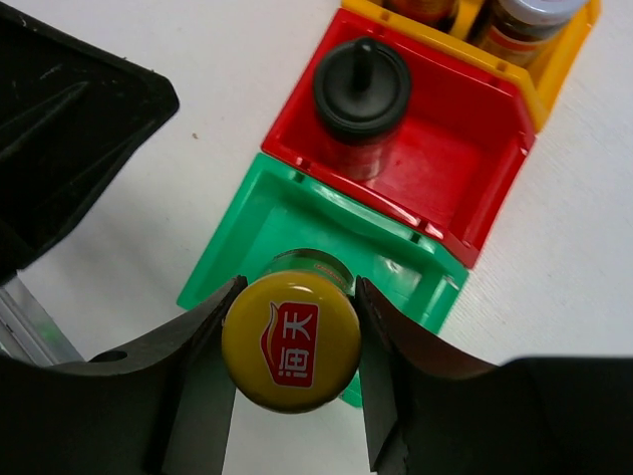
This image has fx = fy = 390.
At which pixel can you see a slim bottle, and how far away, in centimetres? (290, 340), 9.4cm
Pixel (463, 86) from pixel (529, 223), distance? 13.4cm
